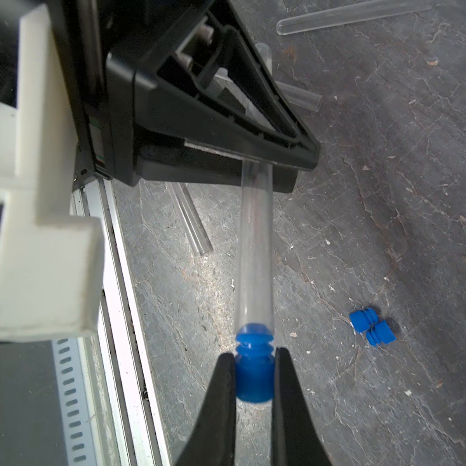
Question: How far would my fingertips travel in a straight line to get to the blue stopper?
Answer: 9 millimeters

